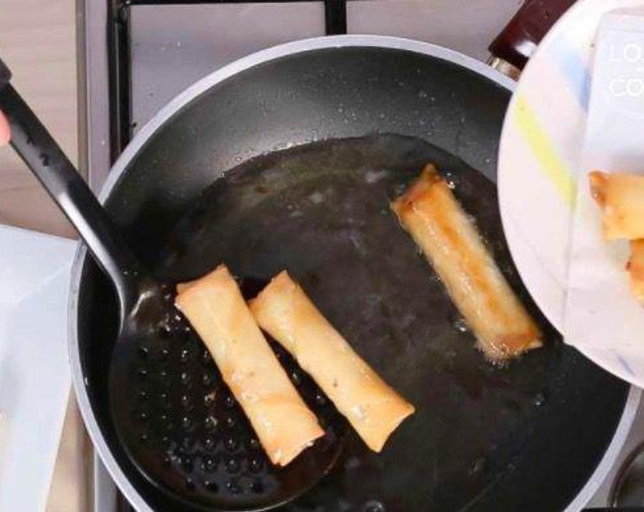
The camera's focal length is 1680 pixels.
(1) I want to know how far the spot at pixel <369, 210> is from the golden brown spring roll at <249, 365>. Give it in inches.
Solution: ~4.3in
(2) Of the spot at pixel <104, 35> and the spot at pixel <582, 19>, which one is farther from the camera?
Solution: The spot at pixel <104, 35>
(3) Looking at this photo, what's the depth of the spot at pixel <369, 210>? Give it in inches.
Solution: ~32.7in
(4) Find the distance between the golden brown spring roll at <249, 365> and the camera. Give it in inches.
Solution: ~30.4in
